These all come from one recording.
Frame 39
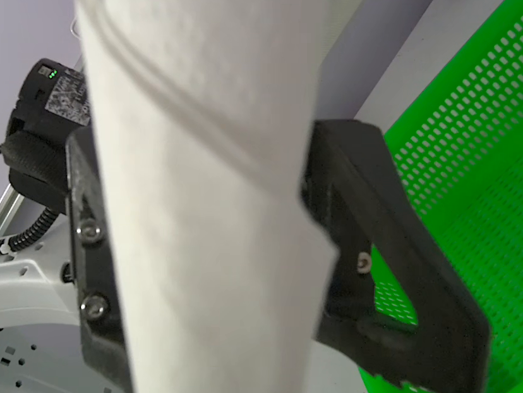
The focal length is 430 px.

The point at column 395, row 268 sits 96 mm from the camera.
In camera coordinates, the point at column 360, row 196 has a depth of 107 mm.
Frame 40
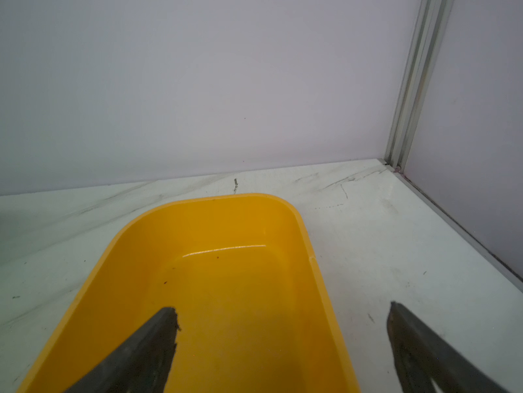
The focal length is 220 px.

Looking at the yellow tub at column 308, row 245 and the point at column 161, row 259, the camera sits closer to the yellow tub at column 308, row 245.
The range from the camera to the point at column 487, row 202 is 276 mm.
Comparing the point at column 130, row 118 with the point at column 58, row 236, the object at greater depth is the point at column 130, row 118.
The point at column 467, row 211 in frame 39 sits 463 mm from the camera.
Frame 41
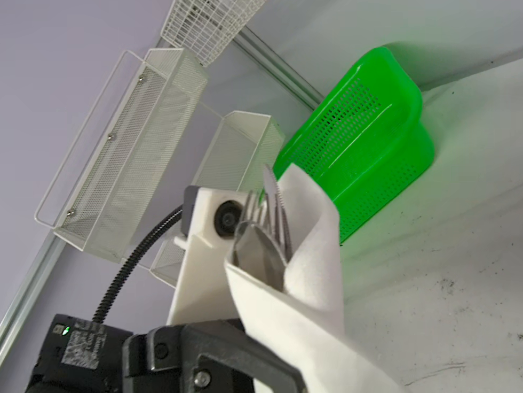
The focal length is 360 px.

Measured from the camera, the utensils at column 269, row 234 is 149 mm away.
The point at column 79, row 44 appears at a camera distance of 662 mm.
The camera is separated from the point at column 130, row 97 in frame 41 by 677 mm.
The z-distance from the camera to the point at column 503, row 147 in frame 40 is 250 mm.
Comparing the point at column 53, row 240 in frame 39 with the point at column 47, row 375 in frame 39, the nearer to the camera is the point at column 53, row 240 in frame 39.
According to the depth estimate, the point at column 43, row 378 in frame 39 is 385 mm from the camera.
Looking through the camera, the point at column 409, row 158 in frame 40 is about 411 mm away.
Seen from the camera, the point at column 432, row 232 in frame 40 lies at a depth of 262 mm.
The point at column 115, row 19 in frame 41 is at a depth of 686 mm.
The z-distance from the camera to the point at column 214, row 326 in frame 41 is 176 mm.
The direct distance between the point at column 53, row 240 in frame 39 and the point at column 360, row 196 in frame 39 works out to 245 mm.
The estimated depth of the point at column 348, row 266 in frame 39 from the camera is 136 mm.
